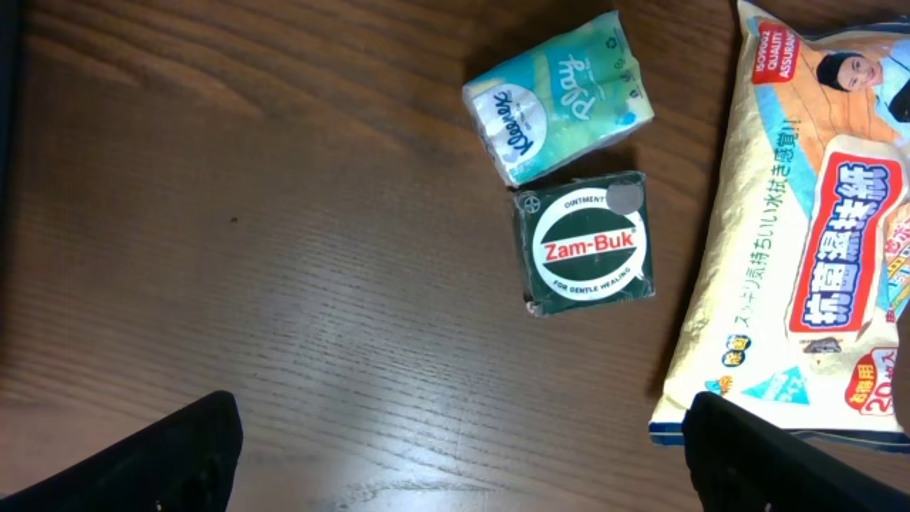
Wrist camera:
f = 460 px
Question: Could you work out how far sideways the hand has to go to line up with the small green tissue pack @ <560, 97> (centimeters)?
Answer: Right 4.5 centimetres.

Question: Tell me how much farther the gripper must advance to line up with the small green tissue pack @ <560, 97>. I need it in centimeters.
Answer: Roughly 14.2 centimetres.

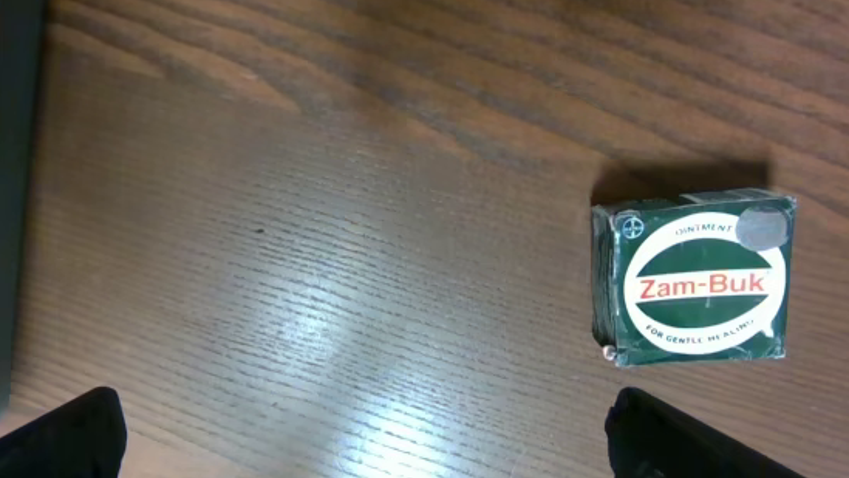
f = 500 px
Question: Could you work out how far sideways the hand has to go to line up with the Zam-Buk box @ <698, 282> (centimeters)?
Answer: Right 12.6 centimetres.

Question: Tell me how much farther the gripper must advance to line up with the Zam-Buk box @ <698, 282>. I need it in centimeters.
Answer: Roughly 8.9 centimetres.

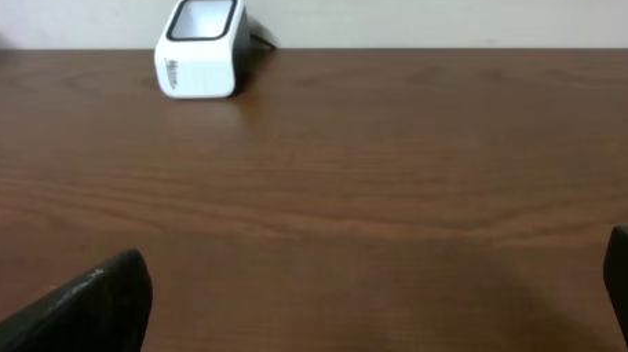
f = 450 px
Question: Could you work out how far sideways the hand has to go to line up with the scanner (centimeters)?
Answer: Left 17.8 centimetres.

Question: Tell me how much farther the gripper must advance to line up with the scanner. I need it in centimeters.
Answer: Roughly 39.5 centimetres.

